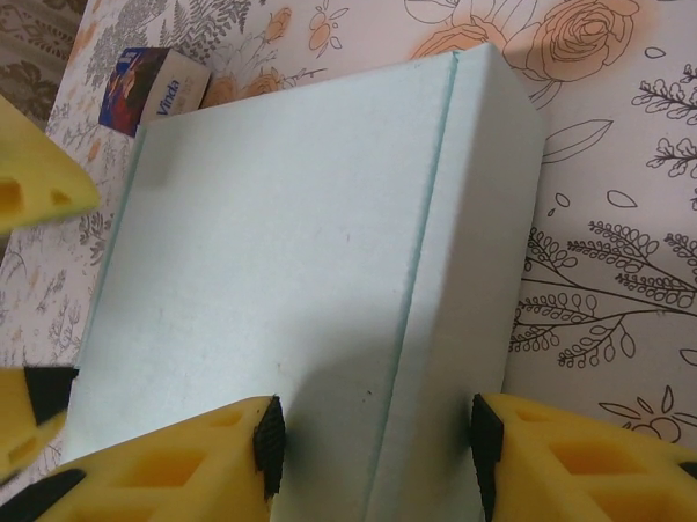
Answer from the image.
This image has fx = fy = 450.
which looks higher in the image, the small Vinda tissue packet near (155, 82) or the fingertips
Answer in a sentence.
In the image, the small Vinda tissue packet near (155, 82) appears higher than the fingertips.
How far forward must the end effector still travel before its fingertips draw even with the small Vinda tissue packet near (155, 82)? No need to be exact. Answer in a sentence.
Ignoring sideways offset, the small Vinda tissue packet near (155, 82) is ahead of the fingertips along the gripper's axis by 18 centimeters.
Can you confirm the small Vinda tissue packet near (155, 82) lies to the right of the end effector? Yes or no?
No
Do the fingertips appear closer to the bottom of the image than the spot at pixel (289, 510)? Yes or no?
No.
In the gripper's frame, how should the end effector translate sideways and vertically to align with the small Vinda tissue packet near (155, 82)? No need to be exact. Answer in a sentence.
The alignment correction needed for the small Vinda tissue packet near (155, 82) in gripper coordinates is 11 centimeters left and 5 centimeters up.
